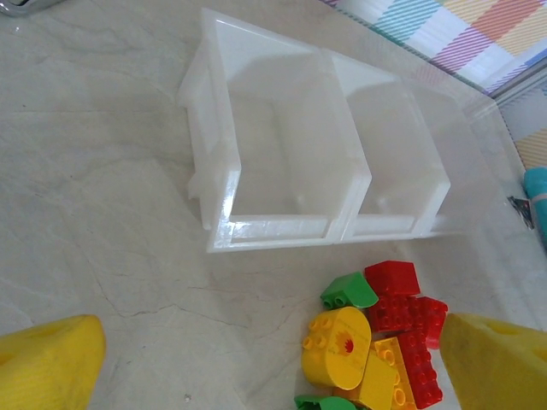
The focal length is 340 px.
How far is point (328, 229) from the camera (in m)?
0.285
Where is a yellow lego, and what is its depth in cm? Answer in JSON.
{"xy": [337, 342], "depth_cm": 25.7}
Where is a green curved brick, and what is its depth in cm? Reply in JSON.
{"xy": [350, 289], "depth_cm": 28.5}
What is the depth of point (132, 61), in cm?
30.0
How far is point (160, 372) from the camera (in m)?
0.216
